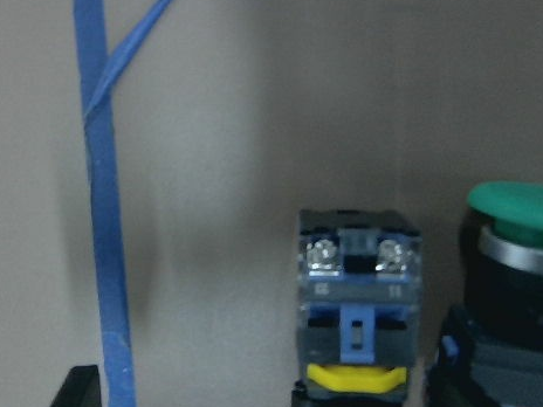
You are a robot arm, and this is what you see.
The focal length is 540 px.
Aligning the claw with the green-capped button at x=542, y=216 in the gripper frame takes 7.0 centimeters right and 5.1 centimeters up.
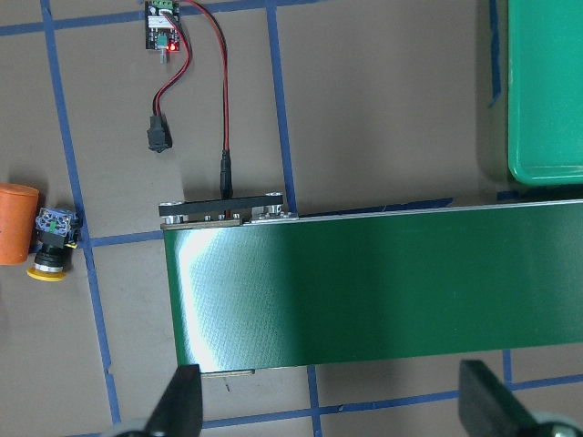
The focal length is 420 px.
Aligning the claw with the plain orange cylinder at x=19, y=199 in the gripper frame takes 30.3 centimeters left and 4.7 centimeters up.
